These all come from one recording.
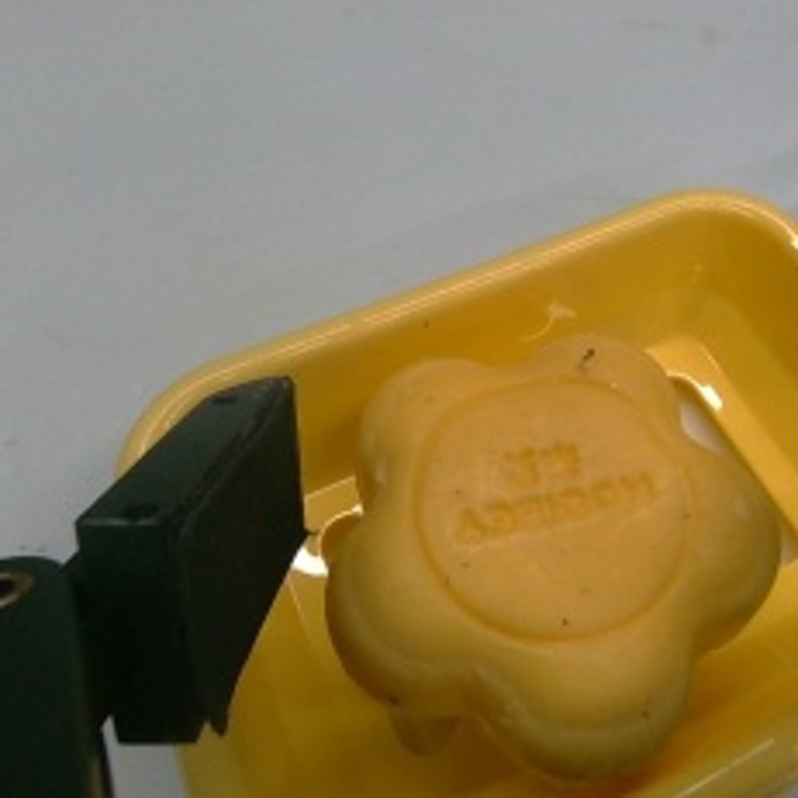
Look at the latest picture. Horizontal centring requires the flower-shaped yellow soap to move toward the left.
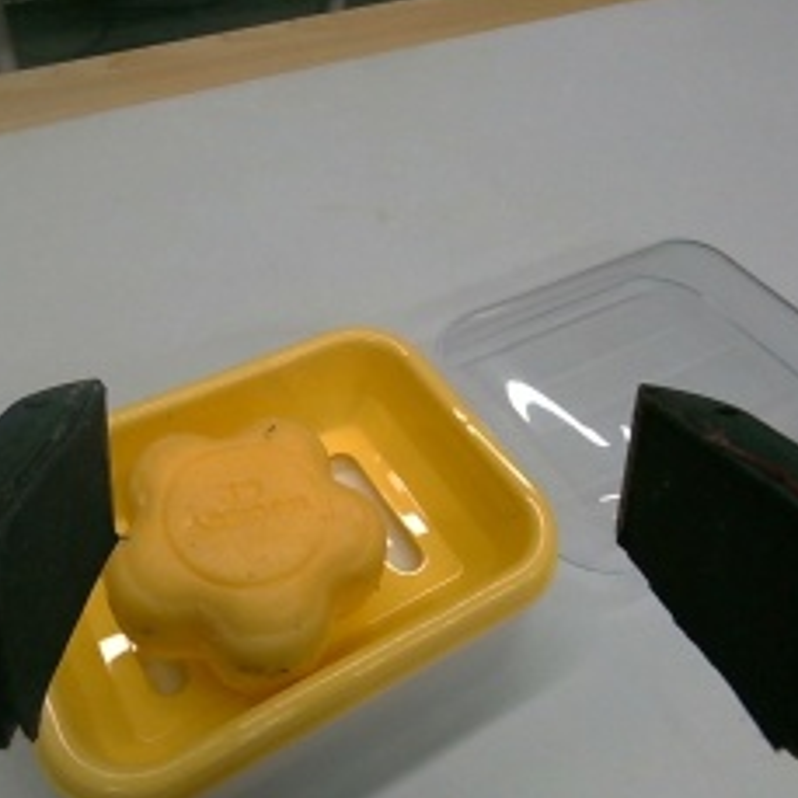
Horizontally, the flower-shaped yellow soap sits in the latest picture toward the left.
